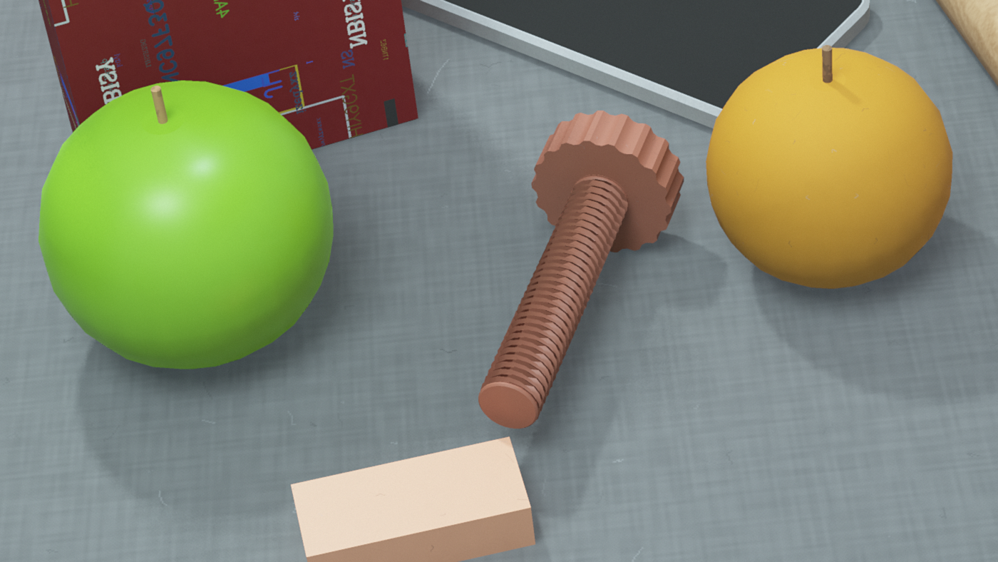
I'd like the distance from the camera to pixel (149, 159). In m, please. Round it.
around 0.67m
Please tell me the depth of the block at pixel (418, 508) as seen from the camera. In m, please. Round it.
around 0.65m
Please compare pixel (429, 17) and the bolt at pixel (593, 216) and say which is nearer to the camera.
the bolt at pixel (593, 216)
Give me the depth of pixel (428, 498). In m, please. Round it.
around 0.65m
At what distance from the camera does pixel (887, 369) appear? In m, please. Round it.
around 0.69m
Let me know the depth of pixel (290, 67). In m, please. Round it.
around 0.75m
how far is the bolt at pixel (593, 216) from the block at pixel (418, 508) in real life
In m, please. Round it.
around 0.10m
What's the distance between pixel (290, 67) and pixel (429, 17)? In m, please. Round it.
around 0.08m
